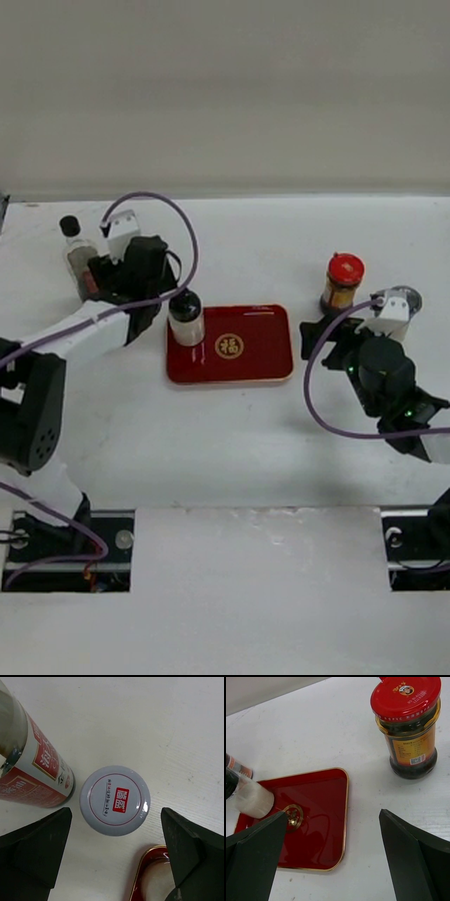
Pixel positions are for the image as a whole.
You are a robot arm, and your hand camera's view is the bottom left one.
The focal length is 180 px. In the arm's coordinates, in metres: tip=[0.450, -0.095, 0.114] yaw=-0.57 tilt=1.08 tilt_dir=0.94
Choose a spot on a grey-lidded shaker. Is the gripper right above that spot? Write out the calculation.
Grey-lidded shaker: pixel (114, 801)
Where the gripper would land: (115, 812)
Gap right in the picture ≈ 0.000 m
Gap up in the picture ≈ 0.009 m
Picture right, in the arm's axes = (cos(yaw), sin(yaw)) = (cos(-0.57), sin(-0.57)) = (0.842, -0.540)
Picture up, in the arm's axes = (-sin(yaw), cos(yaw)) = (0.540, 0.842)
Move = gap right × picture right + gap up × picture up = 0.000 × (0.842, -0.540) + 0.009 × (0.540, 0.842) = (0.005, 0.008) m
New position = tip + move = (0.450, -0.095) + (0.005, 0.008) = (0.455, -0.087) m
Distance to move = √(0.005² + 0.008²) = 0.009 m
Lined up (within 0.02 m)? 0.009 < 0.02, so yes
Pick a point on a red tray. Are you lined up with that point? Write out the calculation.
Red tray: pixel (148, 863)
Where the gripper would land: (115, 812)
Gap right in the picture ≈ 0.049 m
Gap up in the picture ≈ -0.058 m
Picture right, in the arm's axes = (cos(yaw), sin(yaw)) = (cos(-0.57), sin(-0.57)) = (0.842, -0.540)
Picture up, in the arm's axes = (-sin(yaw), cos(yaw)) = (0.540, 0.842)
Move = gap right × picture right + gap up × picture up = 0.049 × (0.842, -0.540) + (-0.058) × (0.540, 0.842) = (0.010, -0.075) m
New position = tip + move = (0.450, -0.095) + (0.010, -0.075) = (0.460, -0.170) m
Distance to move = √(0.010² + (-0.075)²) = 0.076 m
Lined up (within 0.02 m)? 0.076 ≥ 0.02, so no
